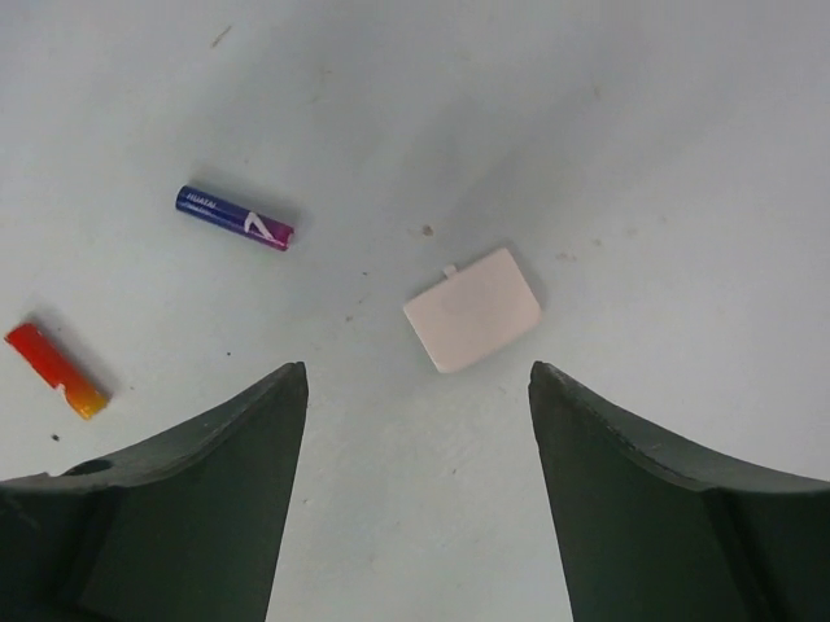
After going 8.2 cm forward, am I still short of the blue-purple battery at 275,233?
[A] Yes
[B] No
B
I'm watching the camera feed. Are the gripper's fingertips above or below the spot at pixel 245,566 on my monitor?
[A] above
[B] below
A
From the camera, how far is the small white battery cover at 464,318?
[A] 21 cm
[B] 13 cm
A
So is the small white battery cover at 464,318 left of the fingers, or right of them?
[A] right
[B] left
A
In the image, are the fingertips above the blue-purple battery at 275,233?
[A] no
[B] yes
A
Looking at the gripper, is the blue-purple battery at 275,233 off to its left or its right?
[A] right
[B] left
B
